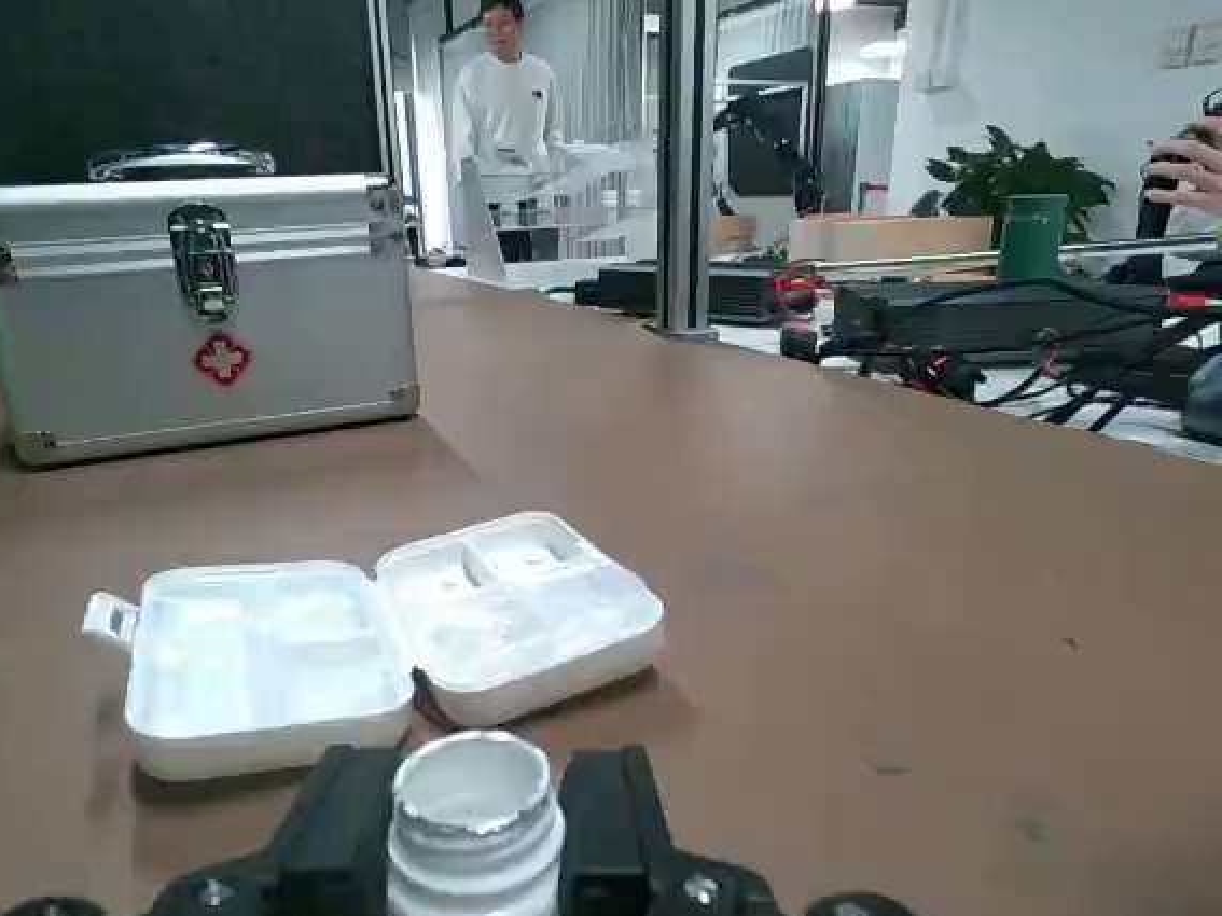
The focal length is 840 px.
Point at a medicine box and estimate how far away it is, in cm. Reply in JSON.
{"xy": [384, 634], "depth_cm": 26.6}
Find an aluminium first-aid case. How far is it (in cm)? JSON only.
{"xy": [190, 302], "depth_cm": 49.2}
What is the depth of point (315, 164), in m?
1.648
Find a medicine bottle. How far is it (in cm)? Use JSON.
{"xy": [470, 873], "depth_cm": 12.3}
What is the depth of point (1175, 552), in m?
0.333
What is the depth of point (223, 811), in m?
0.212
